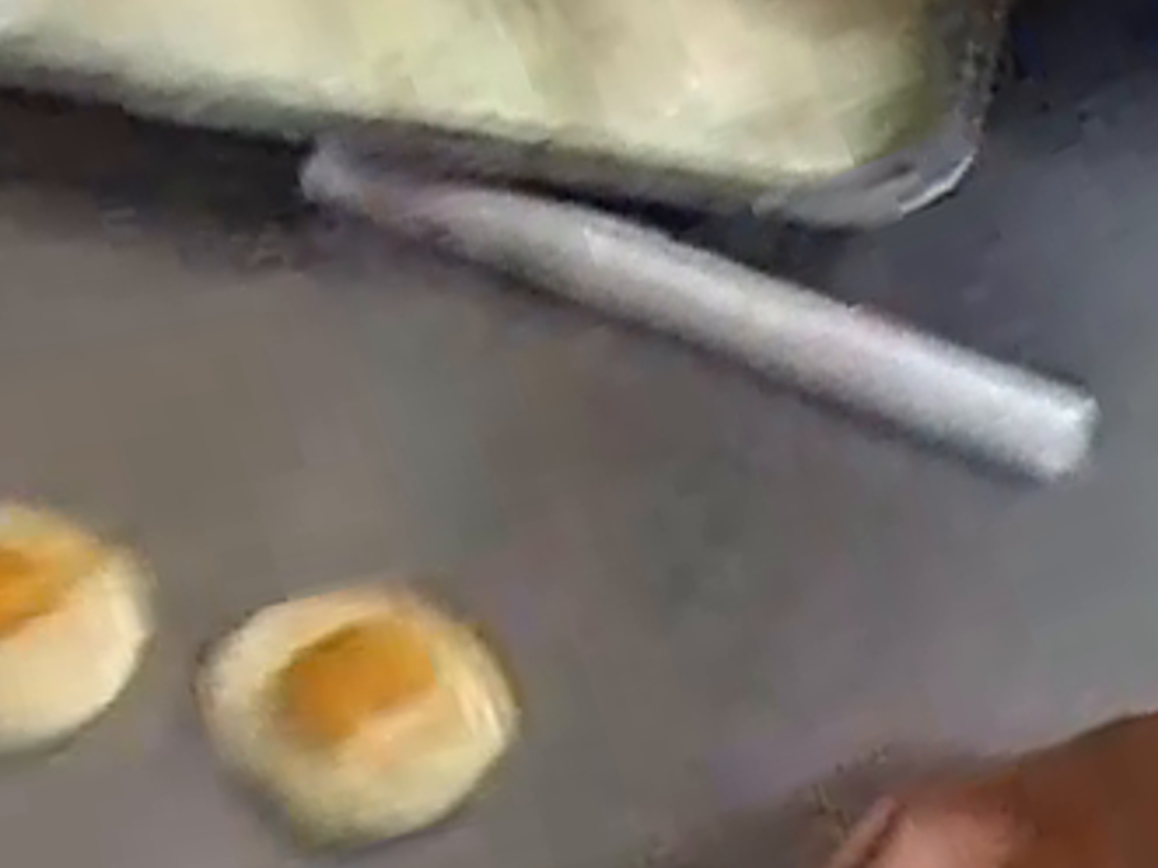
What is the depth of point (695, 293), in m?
0.690
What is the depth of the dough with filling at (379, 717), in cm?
63.7
